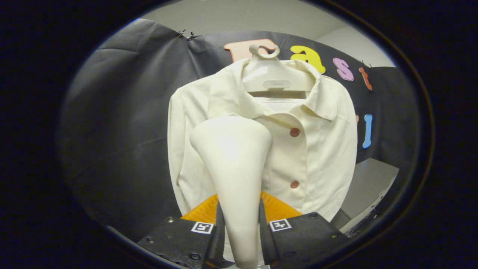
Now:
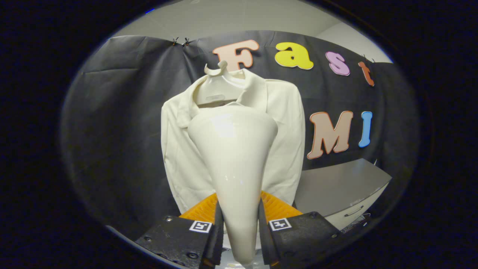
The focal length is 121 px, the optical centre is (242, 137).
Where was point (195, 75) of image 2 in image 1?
[199, 72]
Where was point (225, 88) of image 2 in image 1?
[287, 74]
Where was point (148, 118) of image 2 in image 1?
[142, 118]
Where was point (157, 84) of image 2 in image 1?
[157, 75]
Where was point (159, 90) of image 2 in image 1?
[159, 82]
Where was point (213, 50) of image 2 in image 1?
[225, 46]
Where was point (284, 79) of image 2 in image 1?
hidden
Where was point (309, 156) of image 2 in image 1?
hidden
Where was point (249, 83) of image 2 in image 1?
[318, 74]
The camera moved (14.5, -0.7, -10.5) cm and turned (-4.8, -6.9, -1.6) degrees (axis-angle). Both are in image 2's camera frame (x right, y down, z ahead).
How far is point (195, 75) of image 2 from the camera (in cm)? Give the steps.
Match in image 1: (199, 72)
Lens distortion: too large to triangulate
Depth by eye ≈ 59.5 cm
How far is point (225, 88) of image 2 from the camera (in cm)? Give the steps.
Match in image 1: (287, 74)
Lens distortion: too large to triangulate
Depth by eye ≈ 25.6 cm
